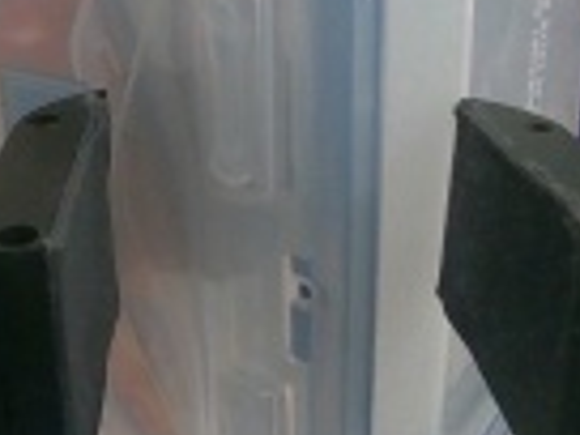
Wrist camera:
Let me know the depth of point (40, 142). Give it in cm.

10.1

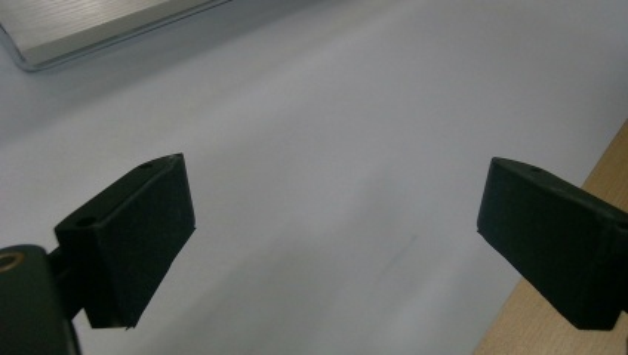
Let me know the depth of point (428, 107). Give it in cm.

19.8

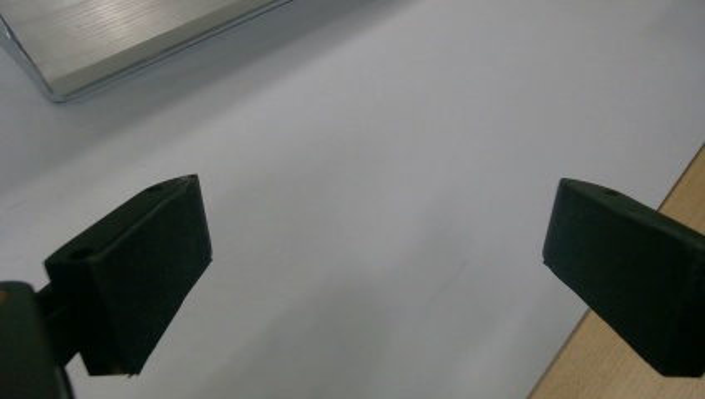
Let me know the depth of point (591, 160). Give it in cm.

18.5

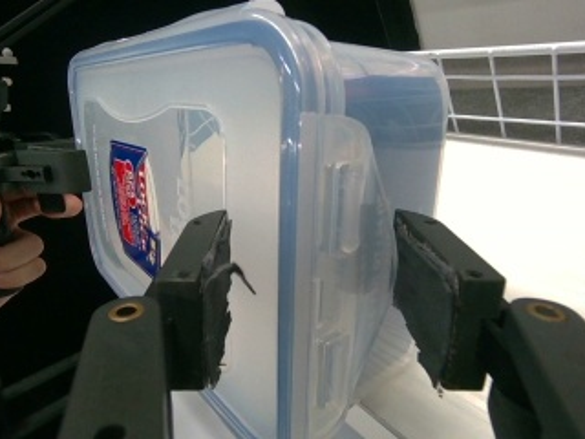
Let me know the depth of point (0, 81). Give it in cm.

26.2

